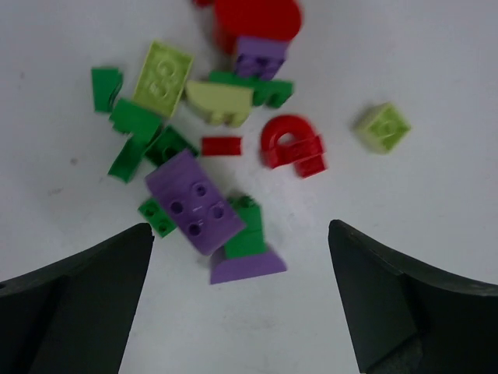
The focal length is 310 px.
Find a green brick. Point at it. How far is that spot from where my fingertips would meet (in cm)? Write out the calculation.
Where the fingertips would meet: at (239, 229), depth ~ 14.9 cm
Green brick: at (383, 128), depth ~ 26.3 cm
Ahead = object depth - fingertip depth = 26.3 - 14.9 = 11.4 cm
Right of the fingertips ~ 11.9 cm
Down from the fingertips ~ -7.1 cm
Distance = sqrt(ahead**2 + right**2 + down**2) = sqrt(11.4**2 + 11.9**2 + (-7.1)**2) = 17.9 cm
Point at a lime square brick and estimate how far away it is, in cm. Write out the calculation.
Location: (166, 66)
Edges: (152, 110), (173, 48)
Apparent size = sqrt((173 - 152)**2 + (110 - 48)**2) = 65 px
Physical size ~ 4.7 cm
Distance from the camera = focal length * physical size / apparent size = 310 * 4.7 / 65 = 22.4 cm
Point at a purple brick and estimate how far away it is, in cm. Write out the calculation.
Location: (180, 186)
Edges: (164, 165), (224, 243)
Apparent size = sqrt((224 - 164)**2 + (243 - 165)**2) = 98 px
Physical size ~ 6.0 cm
Distance from the camera = focal length * physical size / apparent size = 310 * 6.0 / 98 = 19.0 cm
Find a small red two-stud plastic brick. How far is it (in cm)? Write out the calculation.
Location: (223, 146)
Edges: (201, 146), (241, 146)
Apparent size = 241 - 201 = 40 px
Physical size ~ 3.2 cm
Distance from the camera = focal length * physical size / apparent size = 310 * 3.2 / 40 = 24.8 cm
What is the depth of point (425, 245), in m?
0.31
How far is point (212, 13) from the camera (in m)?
0.24
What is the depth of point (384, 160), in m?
0.29
